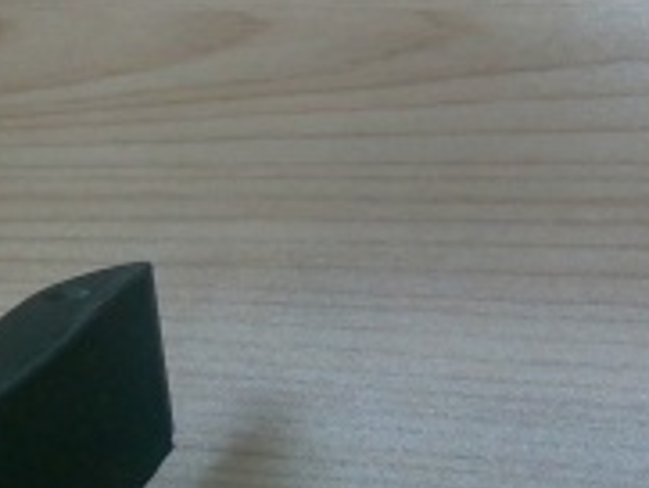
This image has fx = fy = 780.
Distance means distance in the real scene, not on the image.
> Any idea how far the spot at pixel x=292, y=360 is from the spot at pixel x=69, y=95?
6.8 cm
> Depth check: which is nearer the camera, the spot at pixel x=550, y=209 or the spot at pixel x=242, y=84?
the spot at pixel x=550, y=209
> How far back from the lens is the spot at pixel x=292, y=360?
11.1 cm
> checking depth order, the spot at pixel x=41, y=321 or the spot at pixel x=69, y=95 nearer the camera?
the spot at pixel x=41, y=321
